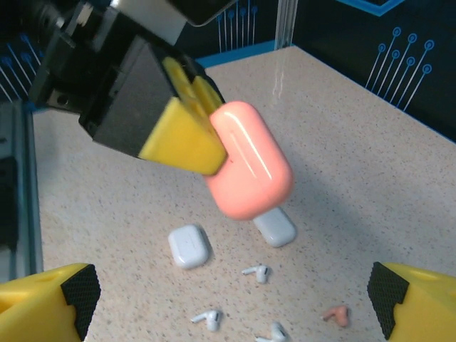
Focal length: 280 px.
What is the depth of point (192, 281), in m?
0.348
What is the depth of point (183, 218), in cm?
41.4
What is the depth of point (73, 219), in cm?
41.2
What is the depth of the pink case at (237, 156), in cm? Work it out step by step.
True span ≈ 5.7 cm
Edges: (214, 113), (267, 211)
Span in the image = √((267 − 214)² + (211 − 113)²) = 111 px
Depth = focal length × true span ÷ span in the image = 280 × 5.7 ÷ 111 = 14.4 cm
